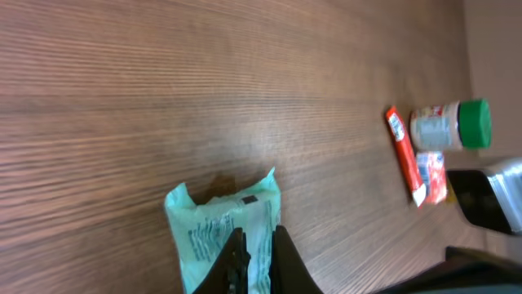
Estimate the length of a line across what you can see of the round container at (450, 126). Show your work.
True span ≈ 6.1 cm
Edge pixels: (448, 105), (453, 149)
Apparent span = √((453 − 448)² + (149 − 105)²) = 44 px
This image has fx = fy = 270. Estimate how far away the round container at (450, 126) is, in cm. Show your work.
Depth = focal length × true span / apparent span = 270 × 6.1 / 44 = 37.4 cm
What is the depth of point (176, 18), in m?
0.158
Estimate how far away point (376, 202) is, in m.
0.303
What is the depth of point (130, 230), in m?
0.135
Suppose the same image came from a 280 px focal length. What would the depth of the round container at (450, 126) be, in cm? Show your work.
Depth = focal length × true span / apparent span = 280 × 6.1 / 44 = 38.8 cm
